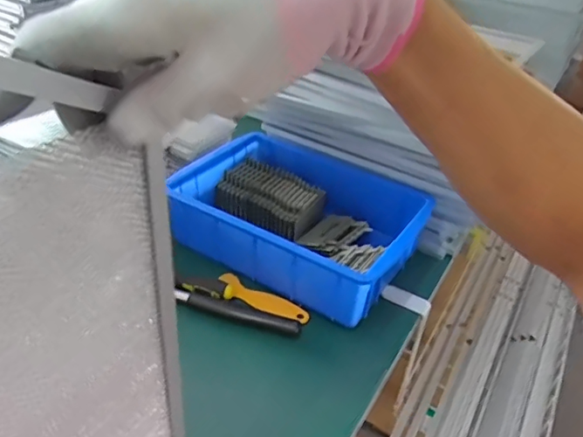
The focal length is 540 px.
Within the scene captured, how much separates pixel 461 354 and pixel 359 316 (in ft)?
1.041

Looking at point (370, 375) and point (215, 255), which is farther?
point (215, 255)

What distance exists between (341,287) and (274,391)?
0.126 metres

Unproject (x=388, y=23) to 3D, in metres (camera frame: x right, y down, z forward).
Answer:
(0.040, -0.080, 0.221)

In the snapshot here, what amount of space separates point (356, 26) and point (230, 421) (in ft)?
1.309

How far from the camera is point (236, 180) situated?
28.93 inches

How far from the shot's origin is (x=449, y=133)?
10.55 inches

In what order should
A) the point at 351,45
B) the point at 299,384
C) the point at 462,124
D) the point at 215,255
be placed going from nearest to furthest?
the point at 351,45 < the point at 462,124 < the point at 299,384 < the point at 215,255

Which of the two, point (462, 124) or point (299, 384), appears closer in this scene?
point (462, 124)

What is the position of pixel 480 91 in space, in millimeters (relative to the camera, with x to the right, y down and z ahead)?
(88, -59, 250)

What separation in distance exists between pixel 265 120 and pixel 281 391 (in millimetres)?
399

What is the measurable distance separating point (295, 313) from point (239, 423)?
14.3 cm

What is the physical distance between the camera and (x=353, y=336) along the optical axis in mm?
602

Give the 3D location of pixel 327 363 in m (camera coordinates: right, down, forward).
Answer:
(0.039, 0.154, 0.571)

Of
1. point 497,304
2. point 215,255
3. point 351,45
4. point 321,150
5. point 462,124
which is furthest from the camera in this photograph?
point 497,304

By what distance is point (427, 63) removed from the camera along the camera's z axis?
0.798 feet

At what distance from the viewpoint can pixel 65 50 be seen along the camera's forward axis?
201 millimetres

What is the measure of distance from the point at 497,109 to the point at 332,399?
1.222 ft

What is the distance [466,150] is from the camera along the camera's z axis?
10.70 inches

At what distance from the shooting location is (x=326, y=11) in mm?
209

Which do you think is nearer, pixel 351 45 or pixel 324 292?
pixel 351 45

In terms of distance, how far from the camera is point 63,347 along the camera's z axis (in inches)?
11.68

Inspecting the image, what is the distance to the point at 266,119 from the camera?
77.7 cm
